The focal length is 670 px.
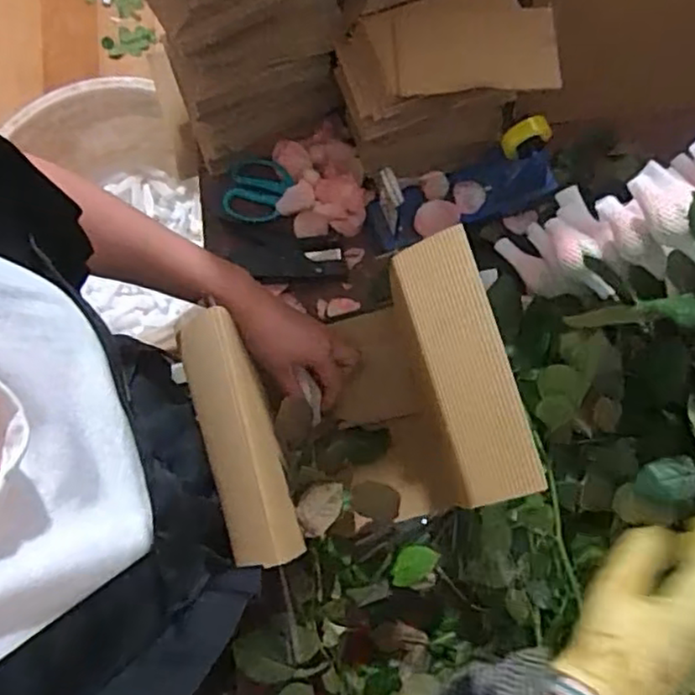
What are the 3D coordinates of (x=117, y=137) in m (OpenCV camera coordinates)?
(-0.513, -0.470, 1.499)

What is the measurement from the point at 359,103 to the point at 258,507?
0.375m

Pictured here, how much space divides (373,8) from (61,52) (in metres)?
1.590

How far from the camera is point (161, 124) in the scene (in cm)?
147.8

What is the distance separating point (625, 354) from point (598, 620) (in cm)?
25.5

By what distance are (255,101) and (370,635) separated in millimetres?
553

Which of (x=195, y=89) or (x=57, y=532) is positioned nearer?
(x=57, y=532)

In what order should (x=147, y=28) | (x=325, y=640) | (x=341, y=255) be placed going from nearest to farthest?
(x=325, y=640), (x=341, y=255), (x=147, y=28)

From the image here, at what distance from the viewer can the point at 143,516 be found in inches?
12.64

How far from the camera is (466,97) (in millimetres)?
620

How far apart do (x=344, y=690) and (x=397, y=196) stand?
485mm

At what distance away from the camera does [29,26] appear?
188.9 centimetres

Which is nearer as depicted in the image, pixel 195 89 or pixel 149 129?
pixel 195 89

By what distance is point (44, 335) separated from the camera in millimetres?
323

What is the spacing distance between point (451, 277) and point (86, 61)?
1716mm

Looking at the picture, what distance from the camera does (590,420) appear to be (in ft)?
2.079

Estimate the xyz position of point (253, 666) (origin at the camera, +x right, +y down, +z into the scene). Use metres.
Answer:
(-0.093, 0.315, 0.663)

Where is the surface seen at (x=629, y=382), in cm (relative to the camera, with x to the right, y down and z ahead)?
(25.2, 3.1, 59.9)

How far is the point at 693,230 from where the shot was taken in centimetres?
52.7

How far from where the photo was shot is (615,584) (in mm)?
439

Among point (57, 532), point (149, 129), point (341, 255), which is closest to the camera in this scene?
point (57, 532)

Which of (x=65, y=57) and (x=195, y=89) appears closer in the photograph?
(x=195, y=89)

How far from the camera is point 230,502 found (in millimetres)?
534
